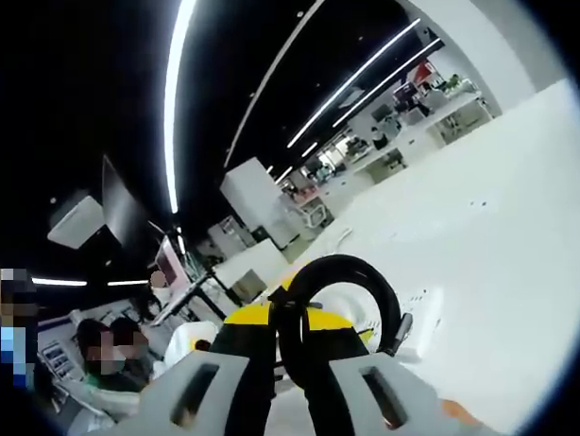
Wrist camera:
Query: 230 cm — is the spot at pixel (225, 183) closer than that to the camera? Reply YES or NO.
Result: NO
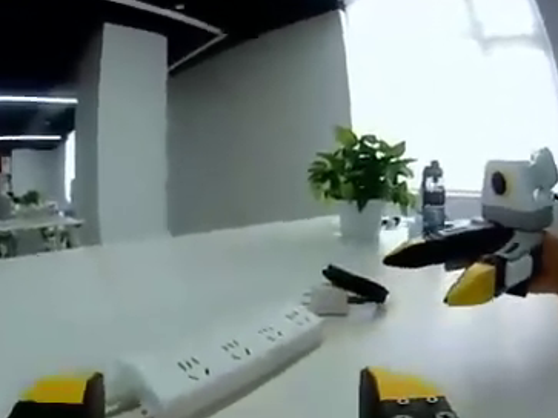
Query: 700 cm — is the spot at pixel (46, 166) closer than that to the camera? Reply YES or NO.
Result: YES
